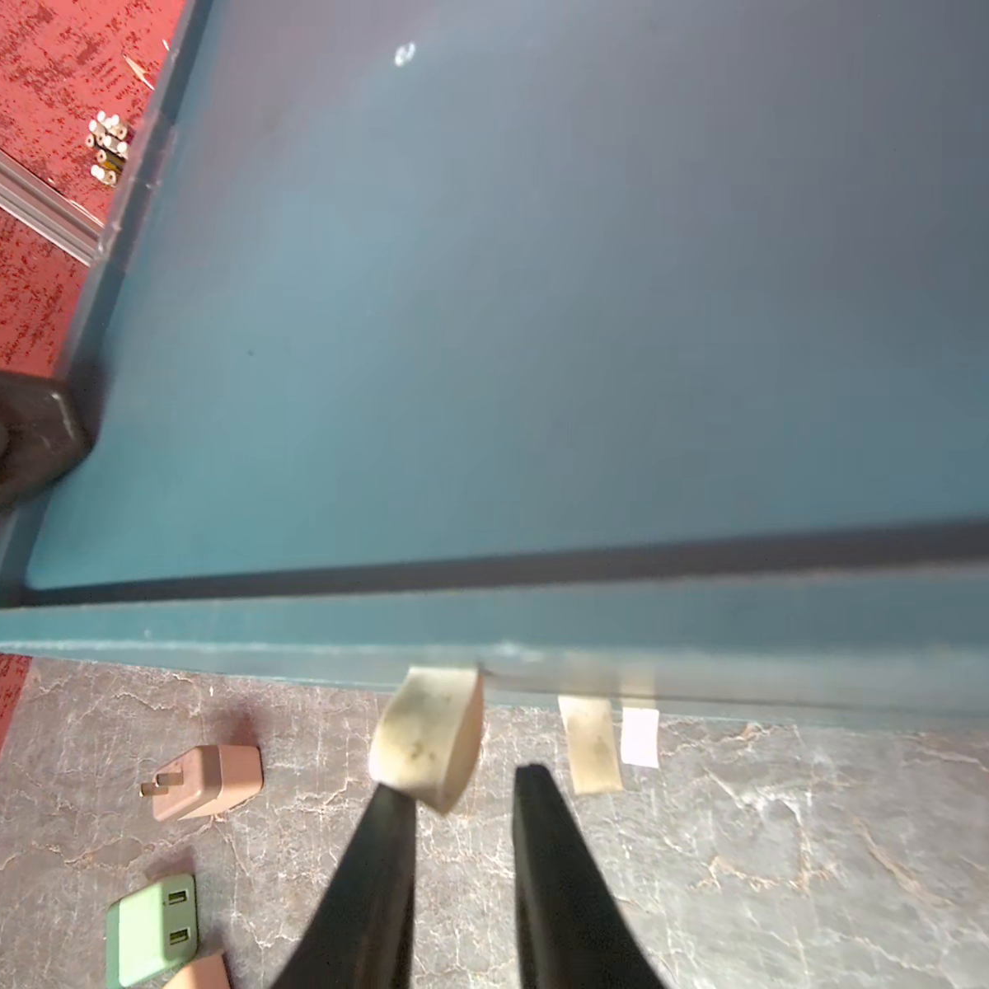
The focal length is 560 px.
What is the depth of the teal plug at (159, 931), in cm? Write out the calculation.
Physical span ~ 5.2 cm
Edge pixels: (106, 932), (197, 931)
Span in the image = sqrt((197 - 106)**2 + (932 - 931)**2) = 91 px
Depth = focal length * physical span / span in the image = 560 * 5.2 / 91 = 32.0 cm
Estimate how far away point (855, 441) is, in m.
0.048
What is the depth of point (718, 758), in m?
0.230
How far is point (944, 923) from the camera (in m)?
0.185
